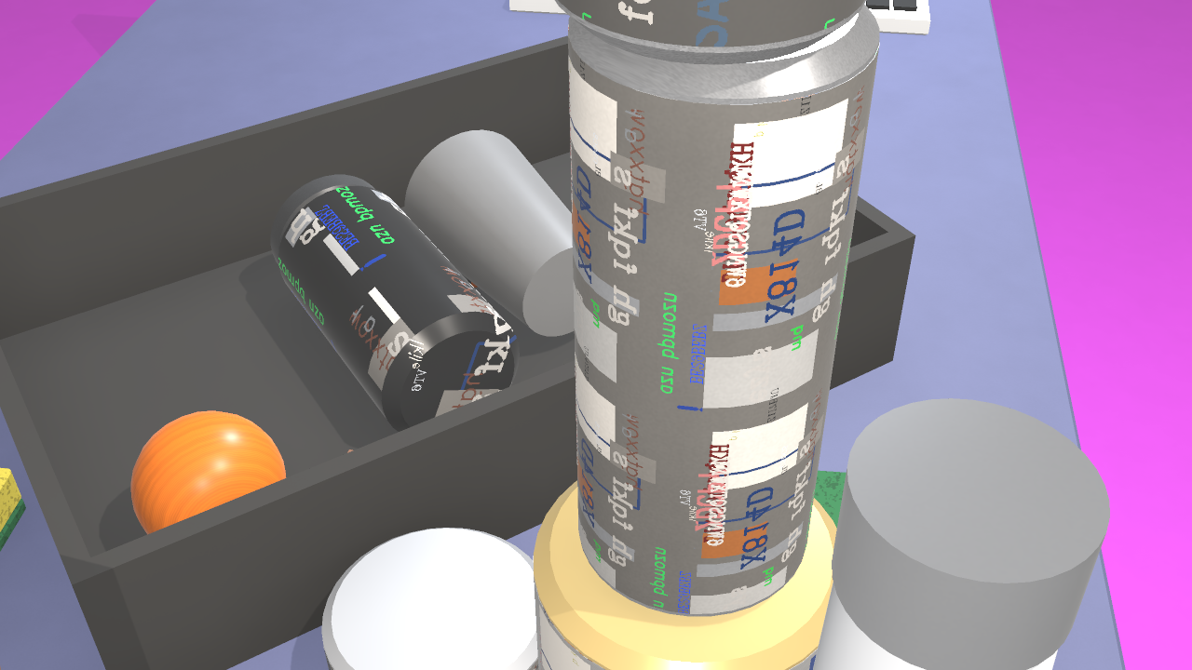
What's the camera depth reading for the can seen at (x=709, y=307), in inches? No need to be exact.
9 inches

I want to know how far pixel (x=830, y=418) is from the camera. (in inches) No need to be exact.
24 inches

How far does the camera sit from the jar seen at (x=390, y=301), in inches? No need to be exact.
22 inches

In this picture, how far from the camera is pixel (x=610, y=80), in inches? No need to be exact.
8 inches

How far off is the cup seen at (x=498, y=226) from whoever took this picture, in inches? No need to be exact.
24 inches

